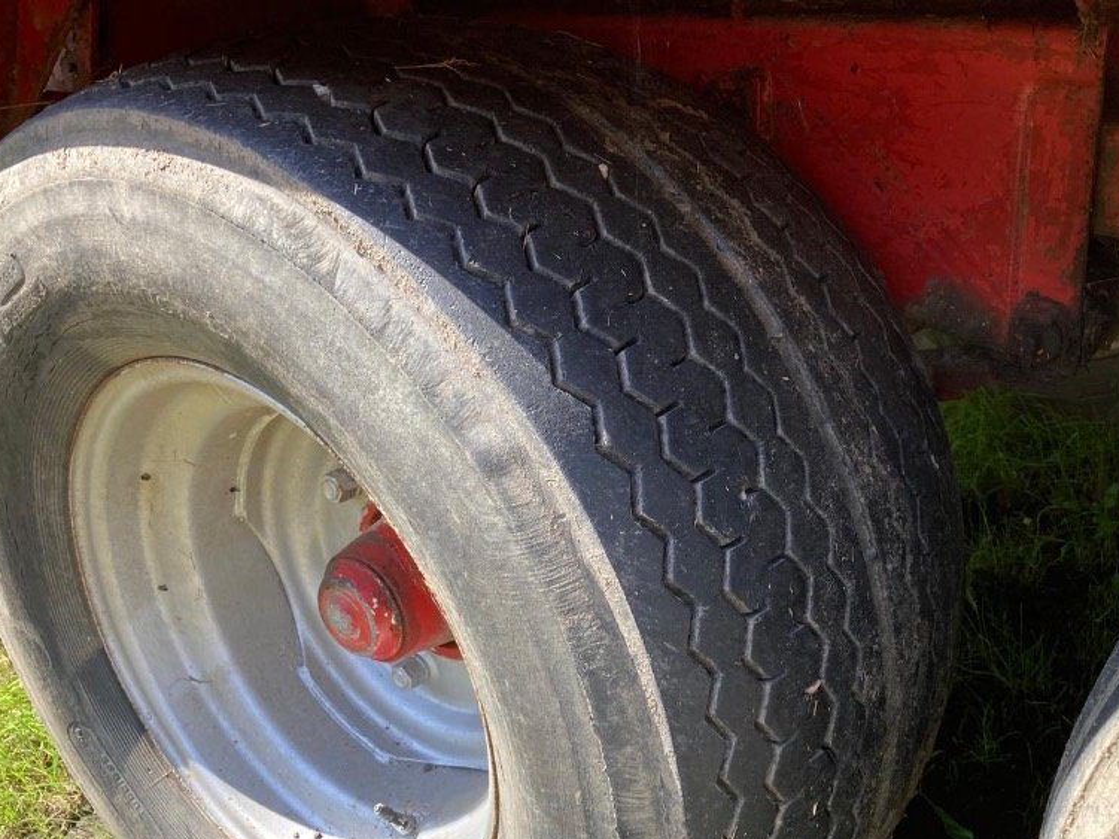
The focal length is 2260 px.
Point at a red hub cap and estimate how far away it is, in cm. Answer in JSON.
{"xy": [380, 598], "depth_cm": 221.0}
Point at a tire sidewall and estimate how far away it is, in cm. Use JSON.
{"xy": [443, 502], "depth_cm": 186.1}
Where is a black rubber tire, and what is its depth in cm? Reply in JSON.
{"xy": [505, 443], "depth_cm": 182.1}
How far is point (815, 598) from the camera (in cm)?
190.5
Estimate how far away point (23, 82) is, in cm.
225.5
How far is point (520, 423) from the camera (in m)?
1.816
